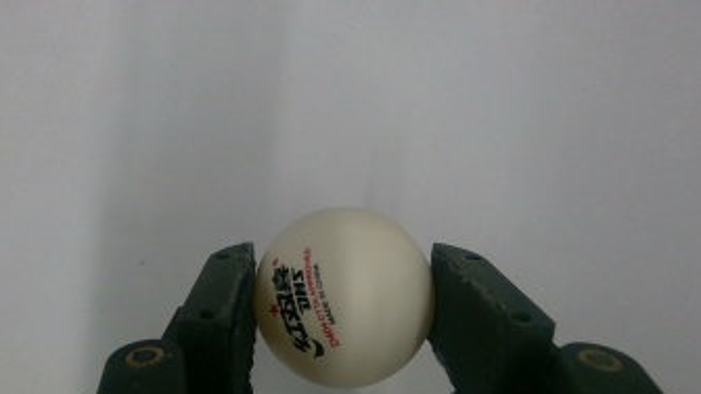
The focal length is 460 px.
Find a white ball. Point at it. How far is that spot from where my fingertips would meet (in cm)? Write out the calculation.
Where the fingertips would meet: pixel (342, 282), depth ~ 11.4 cm
White ball: pixel (344, 296), depth ~ 7.9 cm
Forward = object depth - fingertip depth = 7.9 - 11.4 = -3.5 cm
Right of the fingertips ~ -0.3 cm
Down from the fingertips ~ 0.0 cm
Straight-line distance = sqrt(forward**2 + right**2 + down**2) = sqrt((-3.5)**2 + (-0.3)**2 + 0.0**2) = 3.5 cm
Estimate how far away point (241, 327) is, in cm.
8.1
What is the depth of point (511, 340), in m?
0.07
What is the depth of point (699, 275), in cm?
15.3
